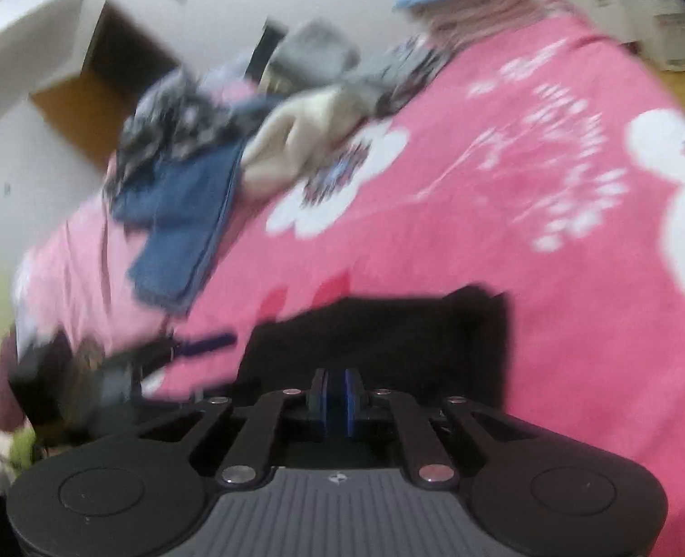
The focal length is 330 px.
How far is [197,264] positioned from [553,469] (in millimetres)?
578

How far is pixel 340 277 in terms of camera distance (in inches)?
12.04

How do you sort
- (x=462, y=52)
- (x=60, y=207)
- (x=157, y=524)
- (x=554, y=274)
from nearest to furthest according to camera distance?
(x=157, y=524), (x=554, y=274), (x=462, y=52), (x=60, y=207)

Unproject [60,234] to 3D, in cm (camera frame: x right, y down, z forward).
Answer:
(-68.0, -11.7, 59.9)

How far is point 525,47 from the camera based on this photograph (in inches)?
13.44

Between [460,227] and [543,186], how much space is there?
0.07 meters

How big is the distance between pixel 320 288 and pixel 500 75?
341 millimetres

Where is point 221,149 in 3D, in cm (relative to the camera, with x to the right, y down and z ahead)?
(-21.1, -23.0, 53.8)

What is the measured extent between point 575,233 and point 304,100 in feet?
1.51

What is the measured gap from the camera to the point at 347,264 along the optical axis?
12.23 inches

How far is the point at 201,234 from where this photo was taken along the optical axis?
55.7 centimetres

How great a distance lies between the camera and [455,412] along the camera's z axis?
3.08 inches

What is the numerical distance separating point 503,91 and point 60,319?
0.86 meters

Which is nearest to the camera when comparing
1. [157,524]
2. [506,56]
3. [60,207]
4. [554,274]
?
[157,524]

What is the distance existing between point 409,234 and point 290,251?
0.18 meters

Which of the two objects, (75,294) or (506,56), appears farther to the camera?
(75,294)

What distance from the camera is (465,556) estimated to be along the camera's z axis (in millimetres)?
34

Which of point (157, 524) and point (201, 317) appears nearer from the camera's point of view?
point (157, 524)

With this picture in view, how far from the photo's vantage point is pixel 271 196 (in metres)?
0.58

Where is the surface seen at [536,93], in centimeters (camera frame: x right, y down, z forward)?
(19.7, -19.1, 26.5)

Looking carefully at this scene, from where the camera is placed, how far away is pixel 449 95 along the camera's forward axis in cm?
39.0

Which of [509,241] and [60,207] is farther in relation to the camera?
[60,207]

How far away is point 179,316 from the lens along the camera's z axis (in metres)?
0.53
